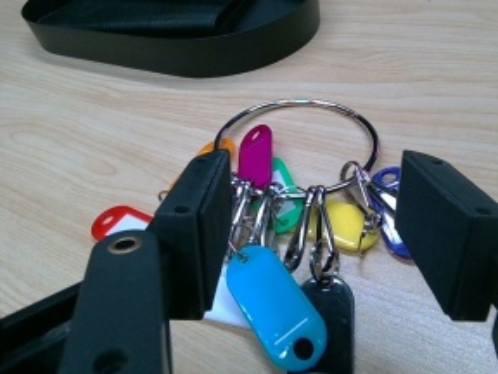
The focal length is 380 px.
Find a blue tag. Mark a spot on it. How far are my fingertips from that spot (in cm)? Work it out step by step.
Where the fingertips would meet: at (314, 188), depth ≈ 11.2 cm
Blue tag: at (280, 314), depth ≈ 12.9 cm
Ahead = object depth − fingertip depth = 12.9 − 11.2 = 1.7 cm
Right of the fingertips ≈ -1.0 cm
Down from the fingertips ≈ 4.4 cm
Distance = √(ahead² + right² + down²) = √(1.7² + (-1.0)² + 4.4²) = 4.8 cm
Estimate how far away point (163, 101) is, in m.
0.257
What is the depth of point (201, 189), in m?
0.082
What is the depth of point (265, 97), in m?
0.243
